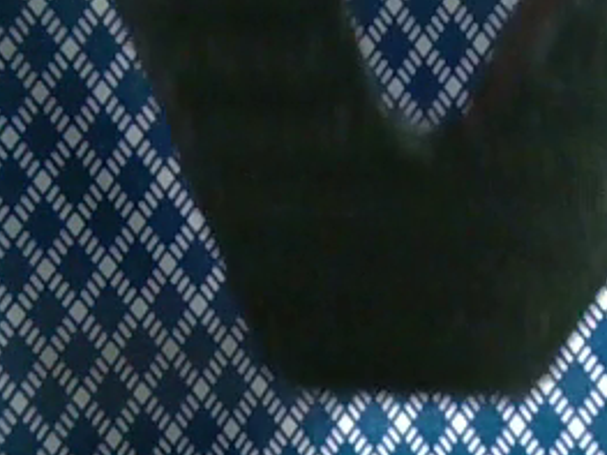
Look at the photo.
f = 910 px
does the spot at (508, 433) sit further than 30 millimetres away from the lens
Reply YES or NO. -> YES
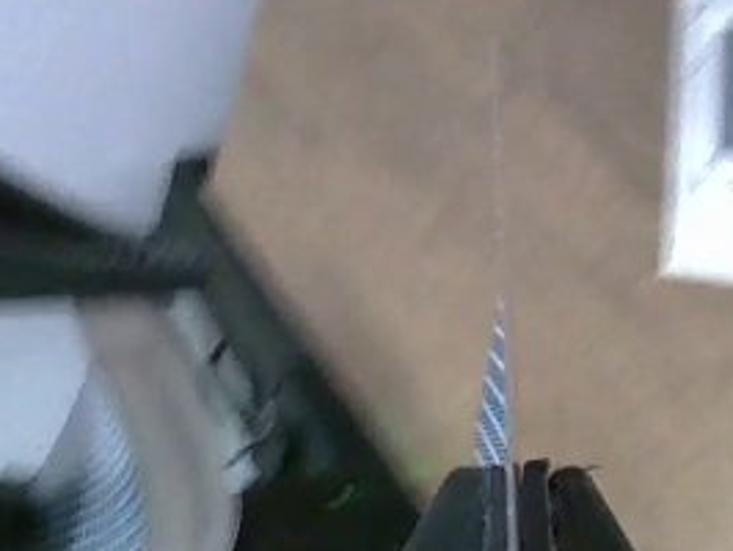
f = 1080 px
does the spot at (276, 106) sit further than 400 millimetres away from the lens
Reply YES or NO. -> YES
